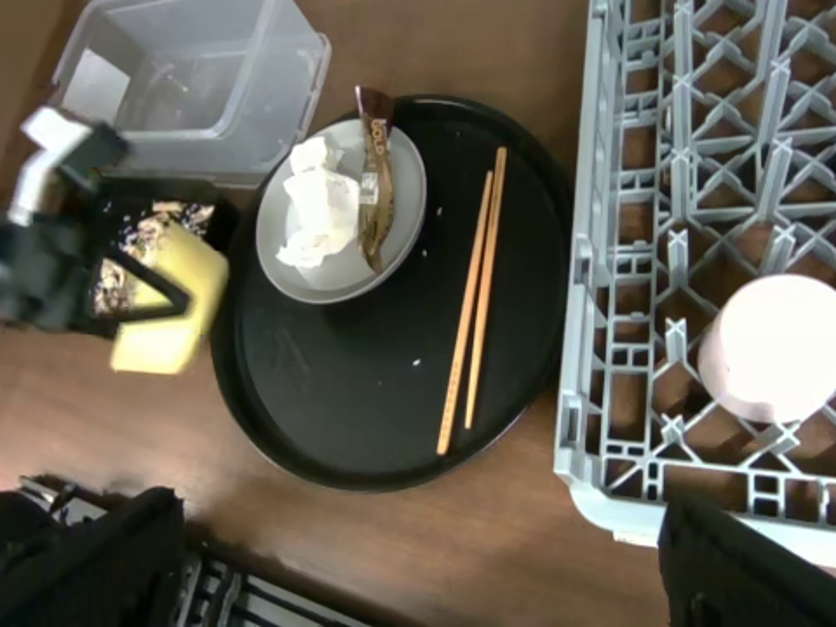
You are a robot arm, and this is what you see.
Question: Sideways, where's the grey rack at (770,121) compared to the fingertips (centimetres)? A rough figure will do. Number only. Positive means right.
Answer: 23

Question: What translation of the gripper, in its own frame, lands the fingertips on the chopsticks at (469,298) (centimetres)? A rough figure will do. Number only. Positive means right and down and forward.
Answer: 4, 11, 36

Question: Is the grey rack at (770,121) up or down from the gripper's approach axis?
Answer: up

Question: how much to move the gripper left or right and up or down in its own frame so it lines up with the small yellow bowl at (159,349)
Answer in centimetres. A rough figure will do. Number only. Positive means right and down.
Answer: -20, 13

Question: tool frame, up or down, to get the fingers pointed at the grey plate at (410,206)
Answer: down

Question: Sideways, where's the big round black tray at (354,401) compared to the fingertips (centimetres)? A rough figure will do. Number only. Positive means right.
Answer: -6

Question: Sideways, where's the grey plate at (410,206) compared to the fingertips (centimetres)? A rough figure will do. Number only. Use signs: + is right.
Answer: -1

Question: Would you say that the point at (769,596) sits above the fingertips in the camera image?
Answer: no

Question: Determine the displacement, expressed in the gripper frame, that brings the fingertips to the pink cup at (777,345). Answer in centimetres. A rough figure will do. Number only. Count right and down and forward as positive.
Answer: 18, 6, 17

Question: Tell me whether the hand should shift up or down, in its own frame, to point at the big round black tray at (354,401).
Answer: down

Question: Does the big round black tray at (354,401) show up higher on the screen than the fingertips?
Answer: yes

